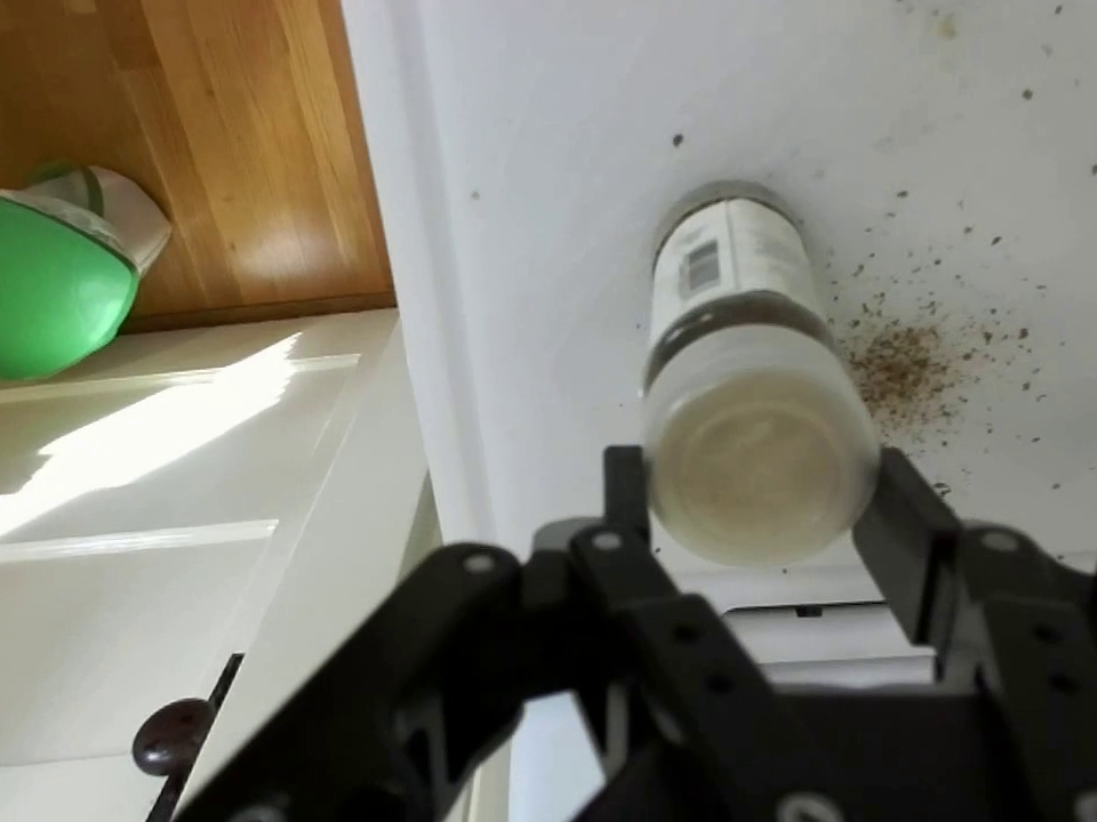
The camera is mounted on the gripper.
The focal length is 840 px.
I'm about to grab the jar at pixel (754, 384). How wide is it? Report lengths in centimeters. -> It's about 4.0 centimeters across.
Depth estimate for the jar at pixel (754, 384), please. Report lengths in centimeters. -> Approximately 15.4 centimeters.
